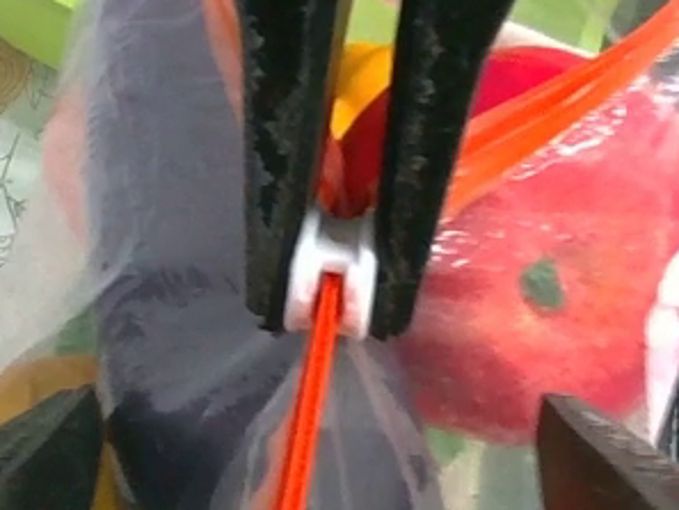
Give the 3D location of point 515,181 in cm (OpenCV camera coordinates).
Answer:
(2.5, -1.0, 13.8)

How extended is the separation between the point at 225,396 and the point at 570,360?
5.0 centimetres

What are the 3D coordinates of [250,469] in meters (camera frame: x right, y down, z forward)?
(-0.011, 0.027, 0.122)

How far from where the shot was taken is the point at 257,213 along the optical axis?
0.357 ft

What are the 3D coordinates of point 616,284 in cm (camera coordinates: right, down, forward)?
(4.0, 0.4, 14.2)

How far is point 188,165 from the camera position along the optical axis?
14.4 cm

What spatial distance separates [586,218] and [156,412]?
6.6cm

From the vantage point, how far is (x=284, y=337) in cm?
12.7

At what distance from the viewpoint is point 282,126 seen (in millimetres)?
101

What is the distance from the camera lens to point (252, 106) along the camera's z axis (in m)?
0.099

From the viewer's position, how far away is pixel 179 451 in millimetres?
130

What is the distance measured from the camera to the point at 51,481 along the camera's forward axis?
12.4 centimetres

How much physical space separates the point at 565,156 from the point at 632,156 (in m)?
0.010

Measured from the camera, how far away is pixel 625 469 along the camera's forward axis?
0.111 m

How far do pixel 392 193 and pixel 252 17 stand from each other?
24 mm

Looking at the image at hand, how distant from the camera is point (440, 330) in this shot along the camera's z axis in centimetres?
13.4

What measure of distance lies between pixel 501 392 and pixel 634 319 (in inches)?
0.91

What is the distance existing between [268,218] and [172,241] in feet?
0.115
